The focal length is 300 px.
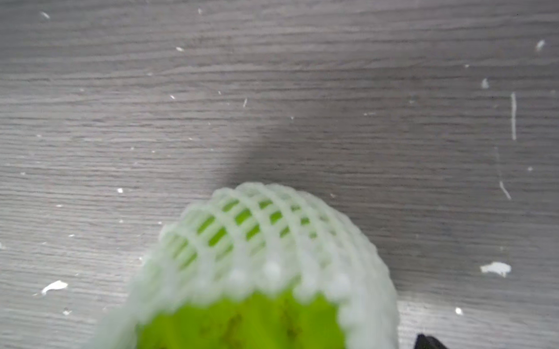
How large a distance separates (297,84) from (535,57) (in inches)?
3.39

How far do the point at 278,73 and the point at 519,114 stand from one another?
0.09 meters

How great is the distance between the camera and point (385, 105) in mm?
119

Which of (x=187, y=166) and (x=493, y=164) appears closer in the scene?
(x=493, y=164)

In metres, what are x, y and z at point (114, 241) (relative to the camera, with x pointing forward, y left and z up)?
(0.147, 0.081, -0.031)

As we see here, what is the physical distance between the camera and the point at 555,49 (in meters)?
0.11

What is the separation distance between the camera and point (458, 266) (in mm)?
121

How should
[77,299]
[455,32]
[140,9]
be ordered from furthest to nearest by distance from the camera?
[77,299]
[140,9]
[455,32]

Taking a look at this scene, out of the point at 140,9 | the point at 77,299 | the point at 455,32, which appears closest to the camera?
the point at 455,32

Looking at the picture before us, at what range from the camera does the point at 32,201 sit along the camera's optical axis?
0.15 meters

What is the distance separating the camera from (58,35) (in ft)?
0.46

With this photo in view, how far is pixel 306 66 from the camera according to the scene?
0.401ft

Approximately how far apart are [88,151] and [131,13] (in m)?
0.06

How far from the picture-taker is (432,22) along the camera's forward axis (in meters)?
0.11

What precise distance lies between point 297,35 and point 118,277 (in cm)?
13.6

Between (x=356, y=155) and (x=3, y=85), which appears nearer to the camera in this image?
(x=356, y=155)

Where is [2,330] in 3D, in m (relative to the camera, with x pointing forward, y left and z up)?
(0.167, 0.156, -0.082)

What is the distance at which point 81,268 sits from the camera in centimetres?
15.3

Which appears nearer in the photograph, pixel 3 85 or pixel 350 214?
pixel 350 214

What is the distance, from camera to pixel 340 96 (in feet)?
0.40

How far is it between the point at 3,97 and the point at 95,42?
0.06m

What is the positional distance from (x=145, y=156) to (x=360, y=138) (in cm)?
9.7

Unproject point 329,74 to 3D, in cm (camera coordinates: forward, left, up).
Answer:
(12.1, -2.0, 3.7)
